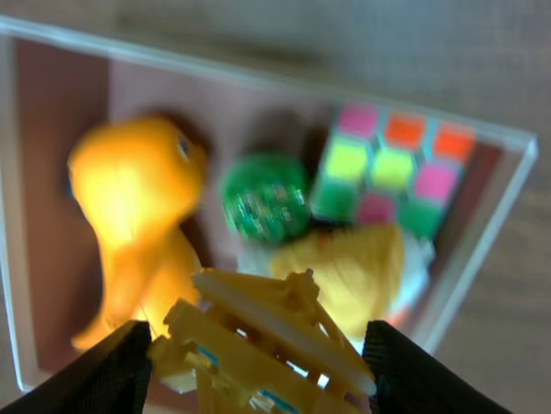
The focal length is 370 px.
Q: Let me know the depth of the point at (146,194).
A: ~18 cm
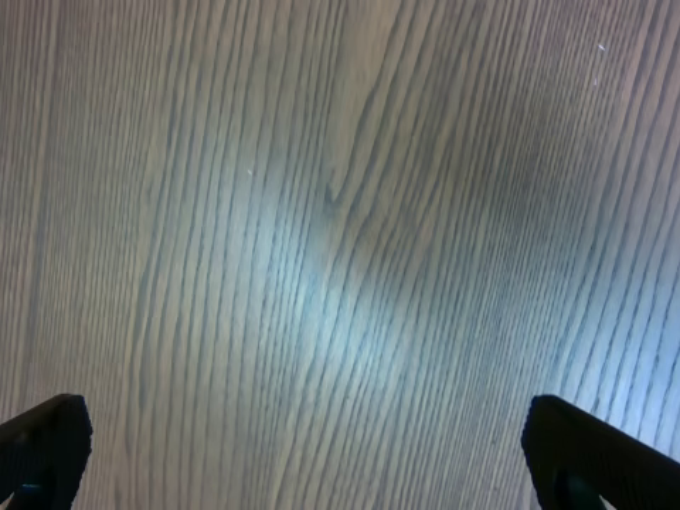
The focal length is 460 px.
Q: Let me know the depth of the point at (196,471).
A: ~33 cm
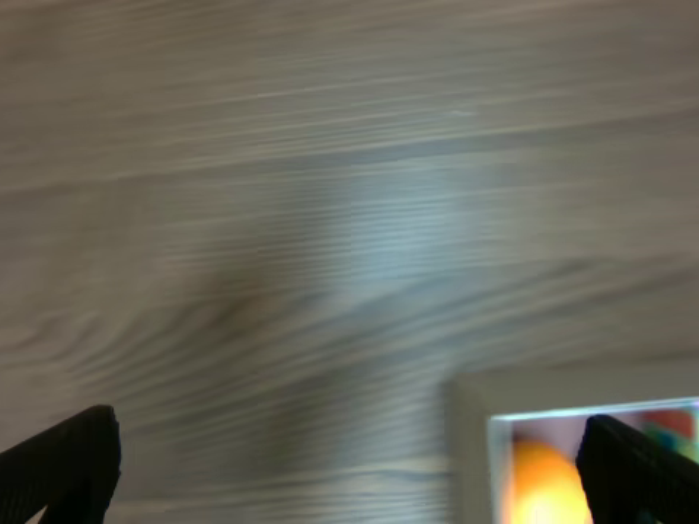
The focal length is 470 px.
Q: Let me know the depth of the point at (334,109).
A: ~32 cm
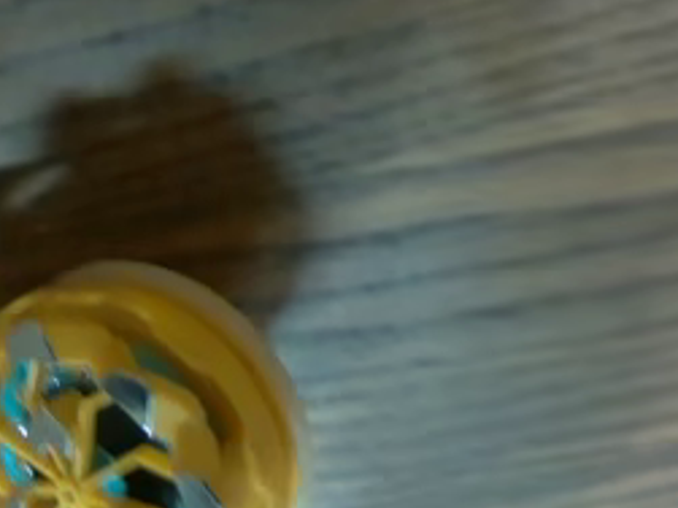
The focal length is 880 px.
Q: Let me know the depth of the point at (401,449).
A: ~16 cm
